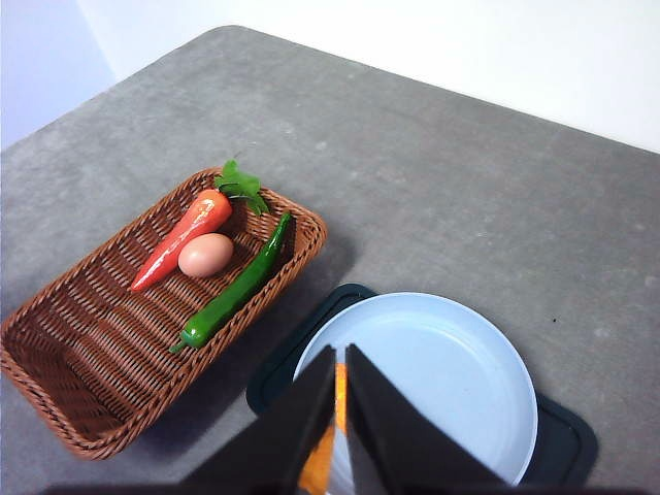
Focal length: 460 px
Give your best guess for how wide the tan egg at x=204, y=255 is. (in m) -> approximately 0.057 m
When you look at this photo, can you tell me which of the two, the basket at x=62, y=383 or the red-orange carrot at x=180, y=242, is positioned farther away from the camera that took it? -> the red-orange carrot
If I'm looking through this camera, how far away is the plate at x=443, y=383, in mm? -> approximately 411 mm
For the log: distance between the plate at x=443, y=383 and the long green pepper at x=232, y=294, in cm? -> approximately 21.5 cm
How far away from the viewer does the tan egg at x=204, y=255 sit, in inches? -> approximately 19.1 in
